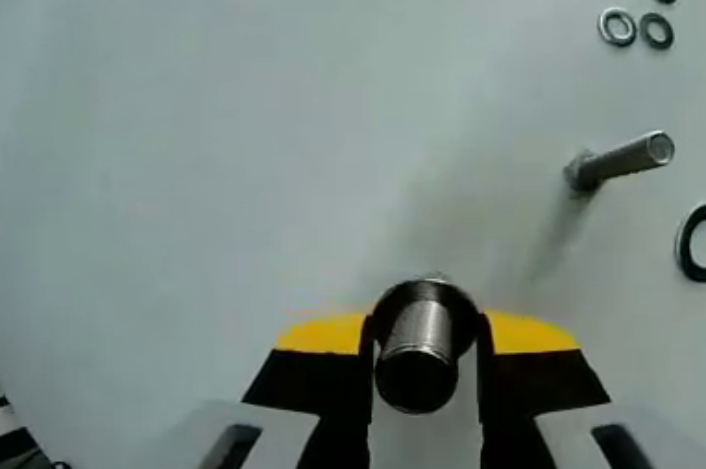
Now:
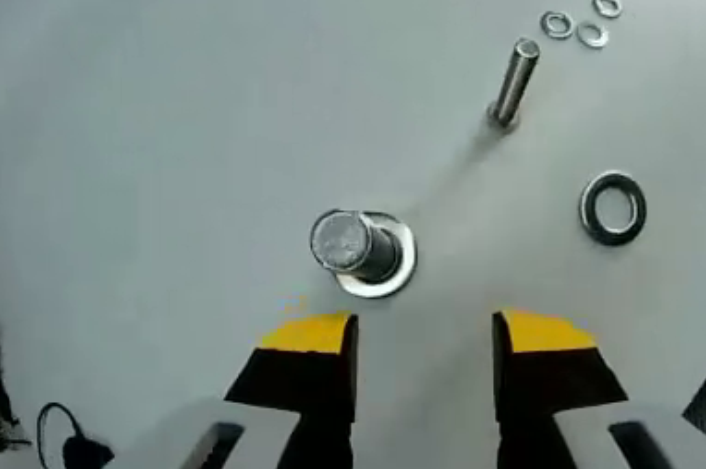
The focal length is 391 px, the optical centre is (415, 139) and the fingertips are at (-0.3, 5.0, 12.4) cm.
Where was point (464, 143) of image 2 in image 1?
[548, 218]
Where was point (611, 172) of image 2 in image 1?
[703, 204]
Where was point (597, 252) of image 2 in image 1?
[694, 290]
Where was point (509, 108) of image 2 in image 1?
[598, 178]
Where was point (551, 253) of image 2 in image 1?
[653, 301]
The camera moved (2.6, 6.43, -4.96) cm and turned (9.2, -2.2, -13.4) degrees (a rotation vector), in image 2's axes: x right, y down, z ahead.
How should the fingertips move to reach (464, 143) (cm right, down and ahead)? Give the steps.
In image 1: (548, 218)
Lens distortion: small
Without the rotation = (548, 218) rotated by (-9.2, 2.2, 13.4) degrees = (541, 320)
Parallax in y = 320 - 143 = 177 px
Pixels from centre = 320 - 139 = 181 px
Depth = (focal length · move down - pixels from centre · move ahead) / parallax = (391 · 6.43 - 181 · (-4.96)) / 177 = (2514.13 - (-897.76)) / 177 = 3411.89 / 177 = 19.3 cm
Right of the camera = (x - centre x) · depth / focal length = (464 - 415) · 19.3 / 391 = 2.4 cm
Down from the camera = (y - centre y) · depth / focal length = (143 - 139) · 19.3 / 391 = 0.2 cm
Offset = (right, down, depth) - fingertips = (2.4, 0.2, 19.3) - (-0.3, 5.0, 12.4) = (2.7, -4.8, 6.9) cm
Between the fingers? no
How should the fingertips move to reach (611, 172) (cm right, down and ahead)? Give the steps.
In image 1: (703, 204)
Lens distortion: too large to triangulate
Depth ≈ 18.2 cm
Right of the camera ≈ 10.0 cm
Down from the camera ≈ 1.7 cm
Offset = (right, down, depth) - fingertips = (10.0, 1.7, 18.2) - (-0.3, 5.0, 12.4) = (10.3, -3.3, 5.8) cm
Between the fingers? no
